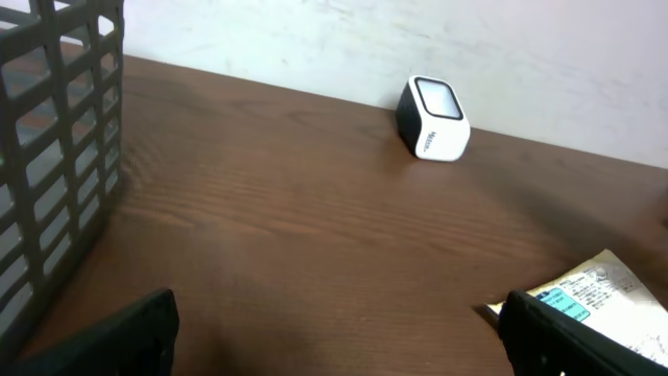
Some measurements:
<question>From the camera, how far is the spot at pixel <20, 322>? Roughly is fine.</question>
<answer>Approximately 7in</answer>
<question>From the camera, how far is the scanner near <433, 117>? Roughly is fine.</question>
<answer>Approximately 19in</answer>
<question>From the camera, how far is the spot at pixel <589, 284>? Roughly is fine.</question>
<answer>Approximately 15in</answer>
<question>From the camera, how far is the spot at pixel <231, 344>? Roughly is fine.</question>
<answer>Approximately 9in</answer>
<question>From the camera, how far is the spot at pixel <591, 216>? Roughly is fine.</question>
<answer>Approximately 21in</answer>
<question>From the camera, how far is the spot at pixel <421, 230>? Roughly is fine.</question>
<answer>Approximately 15in</answer>
